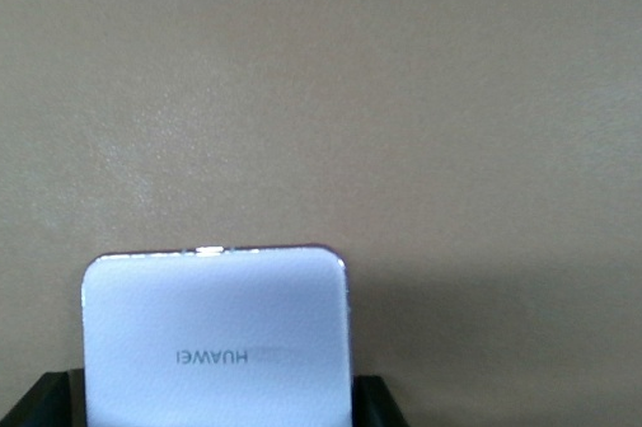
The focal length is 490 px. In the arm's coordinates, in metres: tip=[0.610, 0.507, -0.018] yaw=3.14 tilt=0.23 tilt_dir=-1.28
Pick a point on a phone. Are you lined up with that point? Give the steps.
Phone: at (219, 379)
Spot straight below the gripper: (218, 388)
Error right in the picture ≈ 0.004 m
Error up in the picture ≈ 0.010 m
Picture right, in the arm's axes = (cos(yaw), sin(yaw)) = (cos(3.14), sin(3.14)) = (-1.000, 0.002)
Picture up, in the arm's axes = (-sin(yaw), cos(yaw)) = (-0.002, -1.000)
Move = error right × picture right + error up × picture up = 0.004 × (-1.000, 0.002) + 0.010 × (-0.002, -1.000) = (-0.004, -0.010) m
Goal = tip + move = (0.610, 0.507) + (-0.004, -0.010) = (0.606, 0.497) m
Distance to move = √((-0.004)² + (-0.010)²) = 0.011 m
Lined up (within 0.02 m)? 0.011 < 0.02, so yes
